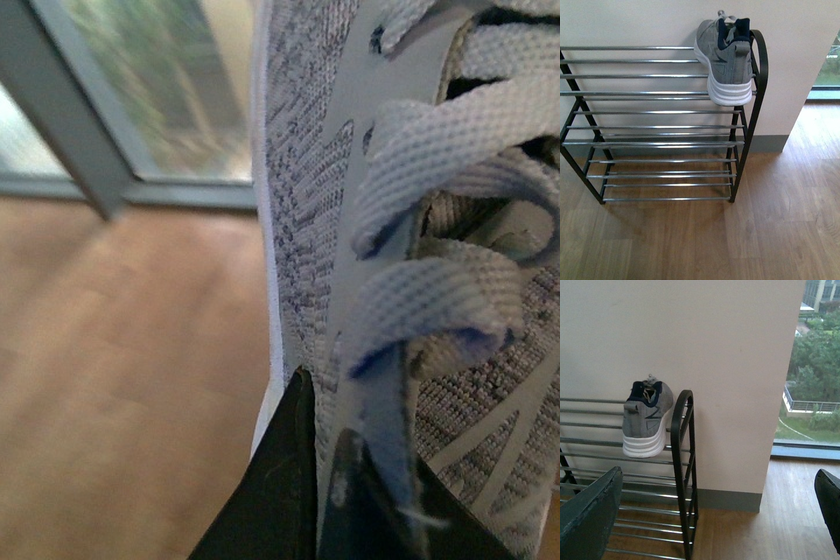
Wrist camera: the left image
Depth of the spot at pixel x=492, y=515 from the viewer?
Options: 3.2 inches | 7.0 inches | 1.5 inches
3.2 inches
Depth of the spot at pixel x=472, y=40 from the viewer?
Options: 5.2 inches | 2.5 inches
2.5 inches
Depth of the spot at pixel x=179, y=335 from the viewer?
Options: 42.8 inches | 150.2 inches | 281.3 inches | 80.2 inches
42.8 inches
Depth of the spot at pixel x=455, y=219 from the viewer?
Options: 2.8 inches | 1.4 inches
2.8 inches
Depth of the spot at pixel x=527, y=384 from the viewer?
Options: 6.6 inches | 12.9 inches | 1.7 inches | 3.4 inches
3.4 inches
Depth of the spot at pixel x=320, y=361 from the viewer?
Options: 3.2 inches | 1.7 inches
3.2 inches
